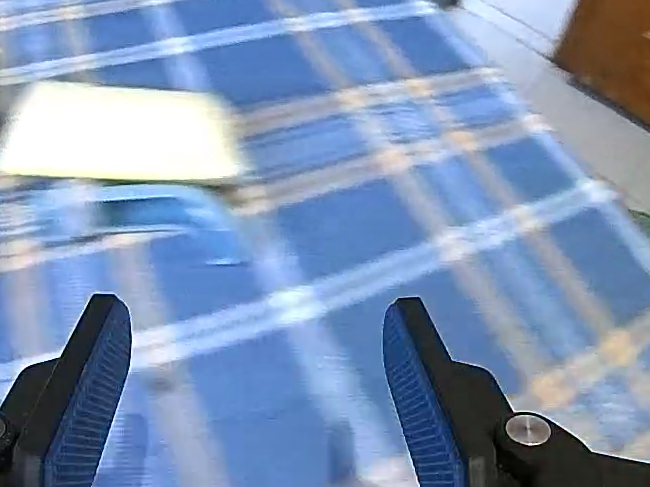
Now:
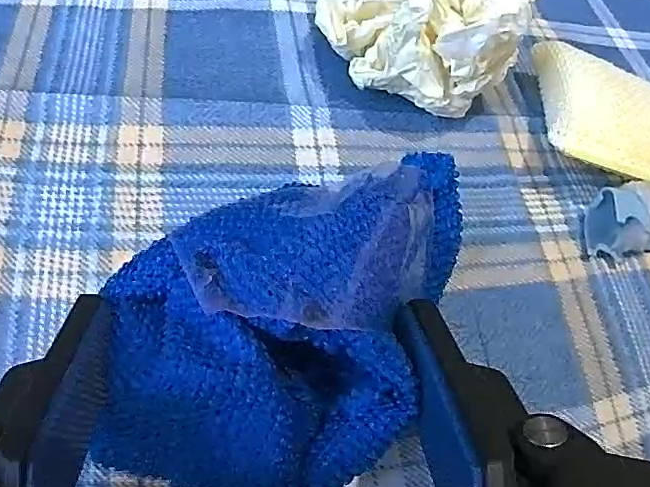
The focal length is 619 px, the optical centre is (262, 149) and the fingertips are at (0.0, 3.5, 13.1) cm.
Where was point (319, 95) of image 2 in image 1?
out of view
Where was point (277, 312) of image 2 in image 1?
out of view
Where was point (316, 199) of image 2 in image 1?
out of view
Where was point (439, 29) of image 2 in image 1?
out of view
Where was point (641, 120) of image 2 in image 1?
[87, 127]
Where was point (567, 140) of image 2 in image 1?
[9, 162]
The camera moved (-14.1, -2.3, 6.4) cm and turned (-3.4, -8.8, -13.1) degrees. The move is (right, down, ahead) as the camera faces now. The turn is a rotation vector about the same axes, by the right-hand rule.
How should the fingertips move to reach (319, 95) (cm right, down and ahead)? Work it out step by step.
In image 1: out of view, so can't triangulate
Depth: about 18.2 cm
Right of the camera = (x - centre x) * depth / focal length = (319 - 262) * 18.2 / 619 = 1.7 cm
Down from the camera = (y - centre y) * depth / focal length = (95 - 149) * 18.2 / 619 = -1.6 cm
Offset = (right, down, depth) - fingertips = (1.7, -1.6, 18.2) - (0.0, 3.5, 13.1) = (1.7, -5.1, 5.1) cm
Would closing now pinch that exact spot? no
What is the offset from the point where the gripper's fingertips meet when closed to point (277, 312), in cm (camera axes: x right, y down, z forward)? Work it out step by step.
In image 1: out of view, so can't triangulate
Depth: about 10.2 cm
Right of the camera = (x - centre x) * depth / focal length = (277 - 262) * 10.2 / 619 = 0.2 cm
Down from the camera = (y - centre y) * depth / focal length = (312 - 149) * 10.2 / 619 = 2.7 cm
Offset = (right, down, depth) - fingertips = (0.2, 2.7, 10.2) - (0.0, 3.5, 13.1) = (0.2, -0.8, -2.9) cm
Would closing now pinch that exact spot? maybe
